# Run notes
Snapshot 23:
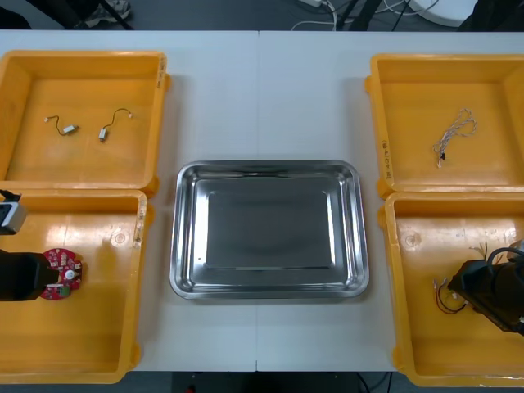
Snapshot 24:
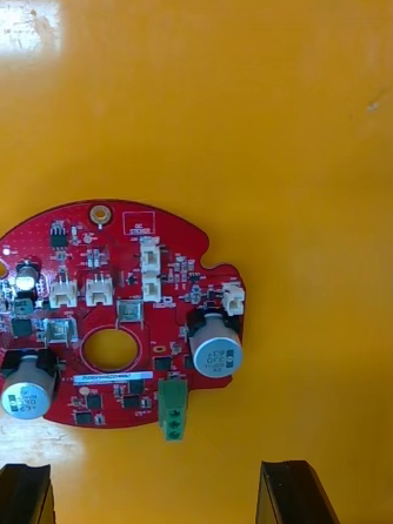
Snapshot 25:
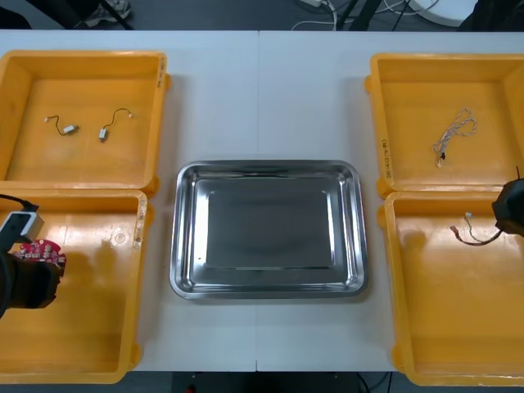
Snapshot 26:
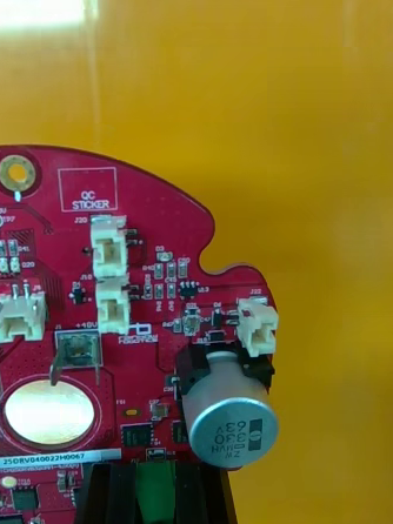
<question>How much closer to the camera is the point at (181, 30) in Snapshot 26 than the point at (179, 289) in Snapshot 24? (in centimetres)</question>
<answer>3.4</answer>
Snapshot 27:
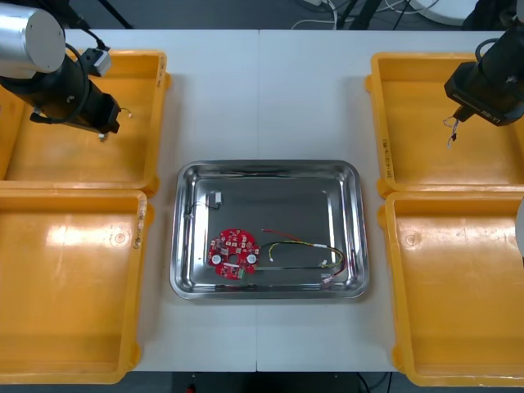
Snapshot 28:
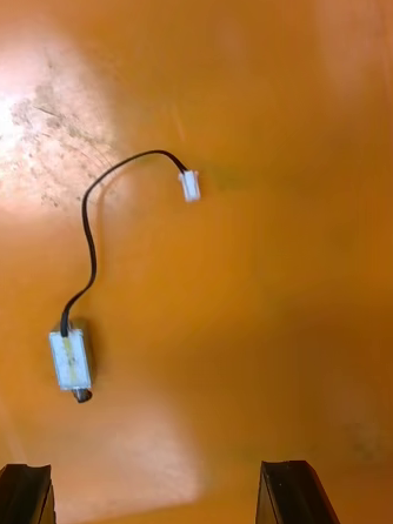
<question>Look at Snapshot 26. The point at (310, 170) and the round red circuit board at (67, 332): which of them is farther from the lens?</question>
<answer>point at (310, 170)</answer>
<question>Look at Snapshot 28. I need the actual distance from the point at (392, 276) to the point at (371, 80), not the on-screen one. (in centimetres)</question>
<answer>6.3</answer>
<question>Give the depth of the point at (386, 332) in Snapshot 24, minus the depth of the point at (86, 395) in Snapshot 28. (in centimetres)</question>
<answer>2.4</answer>
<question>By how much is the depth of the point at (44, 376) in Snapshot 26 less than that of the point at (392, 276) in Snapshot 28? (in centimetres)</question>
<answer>6.2</answer>
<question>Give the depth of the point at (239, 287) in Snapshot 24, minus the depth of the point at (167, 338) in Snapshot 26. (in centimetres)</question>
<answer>5.6</answer>
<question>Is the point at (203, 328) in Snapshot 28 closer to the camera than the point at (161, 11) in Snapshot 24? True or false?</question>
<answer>false</answer>
